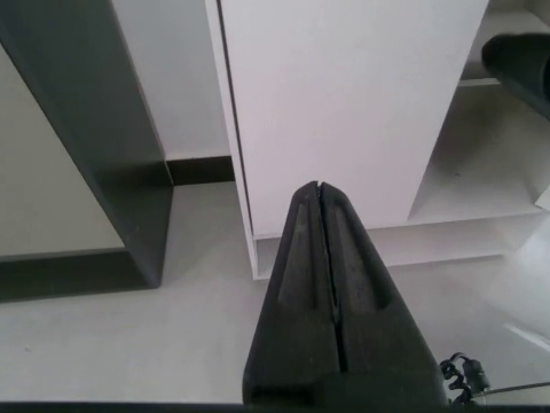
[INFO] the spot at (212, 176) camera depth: 34.9 inches
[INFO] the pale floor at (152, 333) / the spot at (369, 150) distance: 19.1 inches
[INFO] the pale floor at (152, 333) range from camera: 26.3 inches
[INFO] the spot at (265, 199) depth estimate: 21.7 inches
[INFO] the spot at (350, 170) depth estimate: 20.4 inches
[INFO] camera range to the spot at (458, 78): 16.5 inches
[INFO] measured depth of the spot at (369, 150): 19.4 inches
